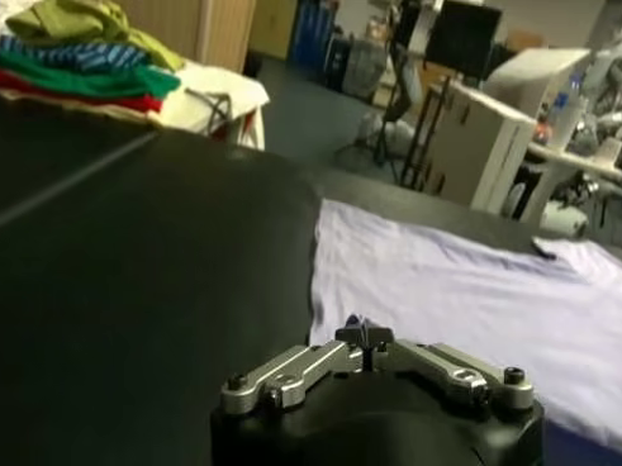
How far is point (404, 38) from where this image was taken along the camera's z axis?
10.249ft

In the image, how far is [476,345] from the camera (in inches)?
13.82

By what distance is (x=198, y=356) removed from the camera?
0.957 feet

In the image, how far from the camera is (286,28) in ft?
22.062

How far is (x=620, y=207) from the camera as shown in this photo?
3.949m

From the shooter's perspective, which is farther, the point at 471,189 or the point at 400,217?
the point at 471,189

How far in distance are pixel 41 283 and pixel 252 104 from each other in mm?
835

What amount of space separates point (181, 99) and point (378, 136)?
308.0 centimetres

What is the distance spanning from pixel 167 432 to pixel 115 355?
68mm

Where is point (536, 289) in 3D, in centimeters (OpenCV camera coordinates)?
(26.7, 6.7, 46.9)

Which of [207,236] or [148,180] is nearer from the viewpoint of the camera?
[207,236]

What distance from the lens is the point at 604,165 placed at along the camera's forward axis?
1360 millimetres

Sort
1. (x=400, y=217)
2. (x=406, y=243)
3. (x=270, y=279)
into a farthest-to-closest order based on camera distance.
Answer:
(x=400, y=217)
(x=406, y=243)
(x=270, y=279)

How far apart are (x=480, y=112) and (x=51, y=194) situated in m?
1.412

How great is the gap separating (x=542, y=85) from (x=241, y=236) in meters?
2.418

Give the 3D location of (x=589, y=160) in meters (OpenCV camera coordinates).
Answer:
(0.981, -0.257, 1.376)

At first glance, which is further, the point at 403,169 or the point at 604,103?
the point at 403,169

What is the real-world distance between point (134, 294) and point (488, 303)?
329 mm

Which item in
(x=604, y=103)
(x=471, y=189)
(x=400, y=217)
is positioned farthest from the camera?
(x=604, y=103)

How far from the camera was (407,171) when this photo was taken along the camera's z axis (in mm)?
3530

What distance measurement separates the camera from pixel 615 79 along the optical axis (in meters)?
2.469

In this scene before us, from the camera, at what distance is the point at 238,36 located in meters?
2.366

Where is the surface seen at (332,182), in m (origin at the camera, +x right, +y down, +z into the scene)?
(0.033, -0.075, 0.621)
